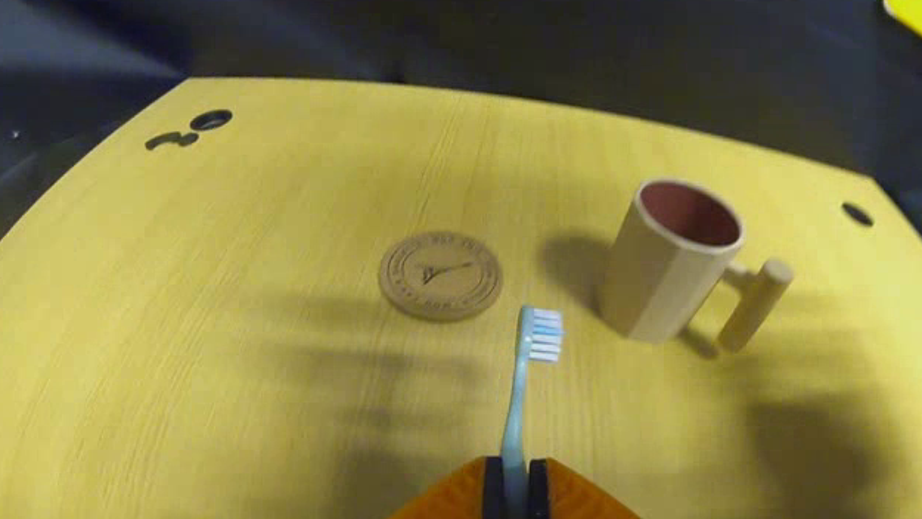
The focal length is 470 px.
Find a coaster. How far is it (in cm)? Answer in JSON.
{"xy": [440, 276], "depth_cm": 34.9}
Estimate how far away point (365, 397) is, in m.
0.266
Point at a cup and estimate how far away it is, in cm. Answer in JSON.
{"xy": [670, 260], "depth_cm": 27.3}
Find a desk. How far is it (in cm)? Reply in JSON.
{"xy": [168, 366], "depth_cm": 24.3}
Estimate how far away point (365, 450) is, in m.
0.240
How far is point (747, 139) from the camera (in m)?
0.607
